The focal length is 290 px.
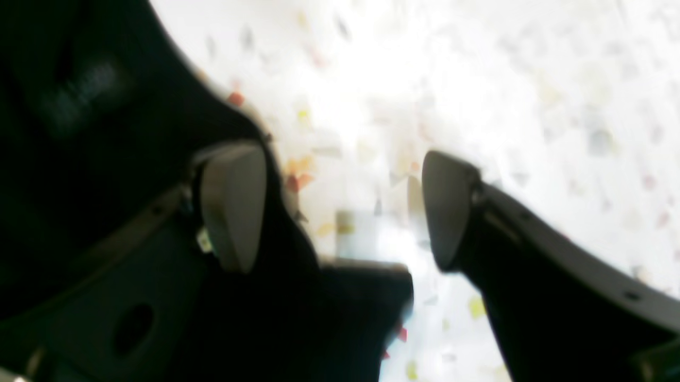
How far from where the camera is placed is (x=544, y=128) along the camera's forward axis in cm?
15.8

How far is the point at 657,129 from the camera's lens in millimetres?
154

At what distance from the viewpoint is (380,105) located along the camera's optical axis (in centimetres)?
16.3

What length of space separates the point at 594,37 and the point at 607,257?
0.120 metres

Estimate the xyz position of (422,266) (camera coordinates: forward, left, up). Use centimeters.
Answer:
(17.1, -4.8, -4.4)

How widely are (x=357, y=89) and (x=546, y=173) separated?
115 millimetres

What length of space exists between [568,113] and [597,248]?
3.07 inches

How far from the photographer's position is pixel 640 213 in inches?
6.25

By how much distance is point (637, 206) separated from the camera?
0.158m

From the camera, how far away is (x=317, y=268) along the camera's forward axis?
14.8cm

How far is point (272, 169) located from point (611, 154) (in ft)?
0.614

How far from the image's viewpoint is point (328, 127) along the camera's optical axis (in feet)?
0.544

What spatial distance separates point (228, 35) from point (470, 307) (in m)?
0.209

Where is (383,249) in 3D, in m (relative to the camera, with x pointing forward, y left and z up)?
(0.171, -0.025, -0.034)

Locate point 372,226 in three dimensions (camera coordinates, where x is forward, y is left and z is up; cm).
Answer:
(17.0, -1.9, -2.1)

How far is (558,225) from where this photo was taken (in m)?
0.163

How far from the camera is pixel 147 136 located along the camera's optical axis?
144 mm

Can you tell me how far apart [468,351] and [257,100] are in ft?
0.635
